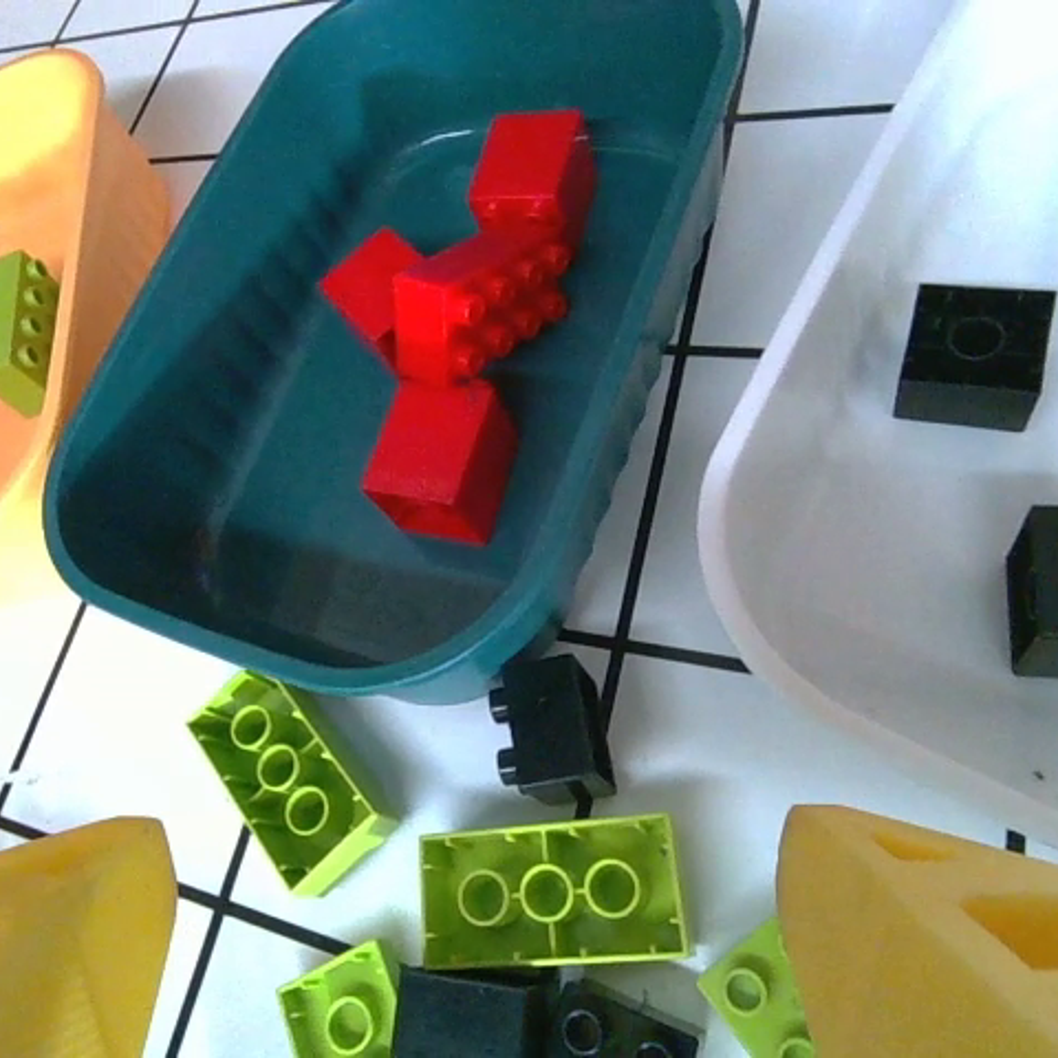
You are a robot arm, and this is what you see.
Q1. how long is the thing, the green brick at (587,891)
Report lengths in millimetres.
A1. Maybe 62 mm.

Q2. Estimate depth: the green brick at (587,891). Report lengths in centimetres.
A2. It's 20.5 cm away.

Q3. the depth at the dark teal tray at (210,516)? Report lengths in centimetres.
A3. Estimated at 31.0 cm.

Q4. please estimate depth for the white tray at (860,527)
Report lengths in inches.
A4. I'd say 9.3 in.

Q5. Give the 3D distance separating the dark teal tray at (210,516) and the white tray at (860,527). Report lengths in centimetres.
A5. Somewhere around 21.0 cm.

